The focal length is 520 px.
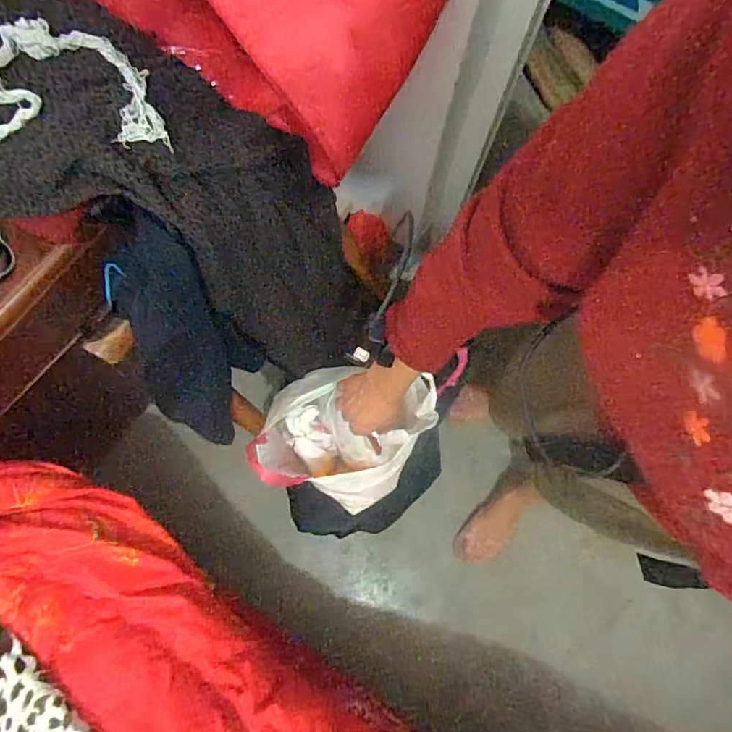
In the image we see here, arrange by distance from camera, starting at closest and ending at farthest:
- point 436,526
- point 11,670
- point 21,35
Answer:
point 21,35, point 11,670, point 436,526

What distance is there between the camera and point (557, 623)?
1136mm

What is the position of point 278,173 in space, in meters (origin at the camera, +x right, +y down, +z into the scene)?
(-0.114, -0.248, 0.670)

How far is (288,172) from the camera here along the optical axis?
675 mm

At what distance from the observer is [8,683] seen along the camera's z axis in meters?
0.632

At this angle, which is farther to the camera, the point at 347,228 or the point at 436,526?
the point at 436,526

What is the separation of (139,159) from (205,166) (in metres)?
0.076

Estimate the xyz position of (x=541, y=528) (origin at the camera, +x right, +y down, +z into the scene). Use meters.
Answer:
(0.405, 0.376, 1.238)

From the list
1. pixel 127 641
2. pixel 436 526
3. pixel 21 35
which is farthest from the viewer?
pixel 436 526

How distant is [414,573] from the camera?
1.156 metres

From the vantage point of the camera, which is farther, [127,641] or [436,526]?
[436,526]

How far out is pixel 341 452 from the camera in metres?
0.899

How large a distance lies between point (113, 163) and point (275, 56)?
0.215m

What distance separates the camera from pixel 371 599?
1.107m

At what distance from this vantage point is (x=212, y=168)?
2.066 ft

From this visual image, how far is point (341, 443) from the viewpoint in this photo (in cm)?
89.4

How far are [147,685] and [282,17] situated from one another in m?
0.827

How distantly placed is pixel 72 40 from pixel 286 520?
2.920ft

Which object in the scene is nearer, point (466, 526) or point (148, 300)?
point (148, 300)

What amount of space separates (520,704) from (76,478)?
0.914 metres

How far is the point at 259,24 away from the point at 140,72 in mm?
153

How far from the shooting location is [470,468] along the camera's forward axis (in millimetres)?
1261

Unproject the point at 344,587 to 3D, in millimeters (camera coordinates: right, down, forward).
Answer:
(-48, 465, 1101)
